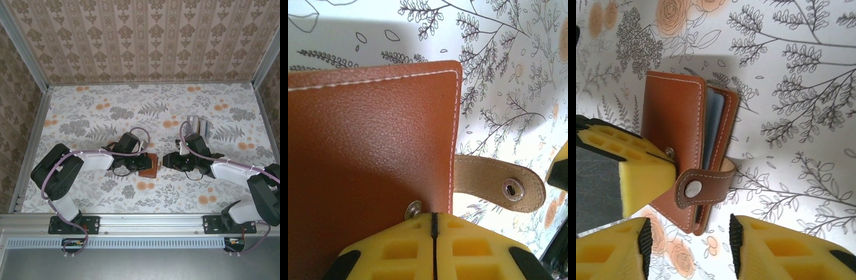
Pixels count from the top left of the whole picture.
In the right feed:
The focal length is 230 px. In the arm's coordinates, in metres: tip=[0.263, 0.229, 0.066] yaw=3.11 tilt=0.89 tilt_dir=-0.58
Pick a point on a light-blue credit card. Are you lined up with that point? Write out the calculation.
Light-blue credit card: pixel (714, 125)
Going straight down, the gripper lands at: (759, 198)
Offset right in the picture ≈ -0.022 m
Offset up in the picture ≈ 0.043 m
Picture right, in the arm's axes = (cos(yaw), sin(yaw)) = (cos(3.11), sin(3.11)) = (-1.000, 0.032)
Picture up, in the arm's axes = (-sin(yaw), cos(yaw)) = (-0.032, -1.000)
Move = offset right × picture right + offset up × picture up = -0.022 × (-1.000, 0.032) + 0.043 × (-0.032, -1.000) = (0.021, -0.044) m
New position = tip + move = (0.263, 0.229) + (0.021, -0.044) = (0.284, 0.185) m
Length of the move = √(0.021² + (-0.044)²) = 0.049 m
Lined up (within 0.02 m)? 0.049 ≥ 0.02, so no
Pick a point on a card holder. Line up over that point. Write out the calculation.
Card holder: pixel (674, 134)
Going straight down, the gripper lands at: (759, 198)
Offset right in the picture ≈ -0.048 m
Offset up in the picture ≈ 0.038 m
Picture right, in the arm's axes = (cos(yaw), sin(yaw)) = (cos(3.11), sin(3.11)) = (-1.000, 0.032)
Picture up, in the arm's axes = (-sin(yaw), cos(yaw)) = (-0.032, -1.000)
Move = offset right × picture right + offset up × picture up = -0.048 × (-1.000, 0.032) + 0.038 × (-0.032, -1.000) = (0.047, -0.040) m
New position = tip + move = (0.263, 0.229) + (0.047, -0.040) = (0.310, 0.189) m
Length of the move = √(0.047² + (-0.040)²) = 0.062 m
Lined up before moving (within 0.02 m)? 0.062 ≥ 0.02, so no
